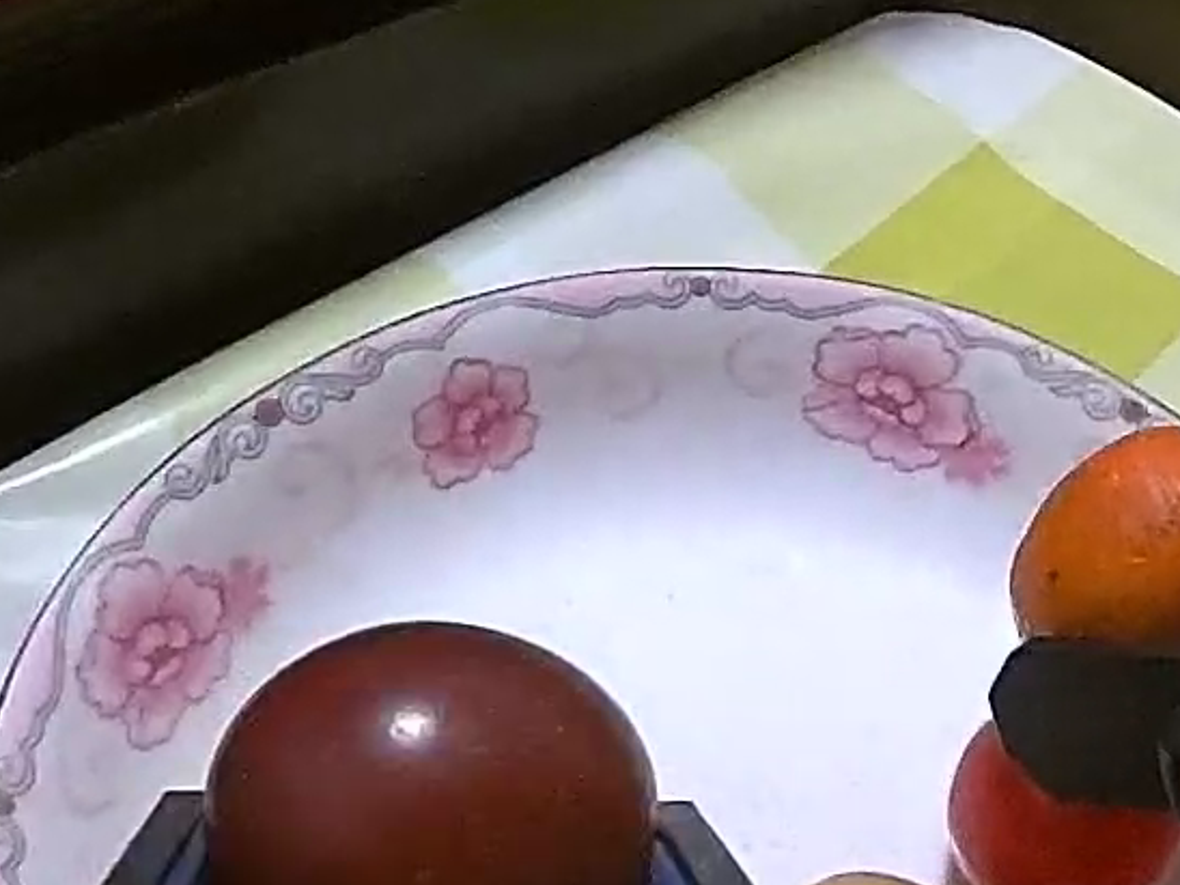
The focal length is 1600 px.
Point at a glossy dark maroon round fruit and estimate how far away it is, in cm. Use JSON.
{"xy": [433, 808], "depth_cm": 12.4}
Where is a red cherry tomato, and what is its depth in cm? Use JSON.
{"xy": [1066, 866], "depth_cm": 17.0}
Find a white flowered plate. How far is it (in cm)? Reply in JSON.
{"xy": [756, 496], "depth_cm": 23.1}
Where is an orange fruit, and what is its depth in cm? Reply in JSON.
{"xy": [1163, 535], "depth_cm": 15.9}
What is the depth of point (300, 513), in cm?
21.7
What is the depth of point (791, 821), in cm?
20.0
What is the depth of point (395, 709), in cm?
12.8
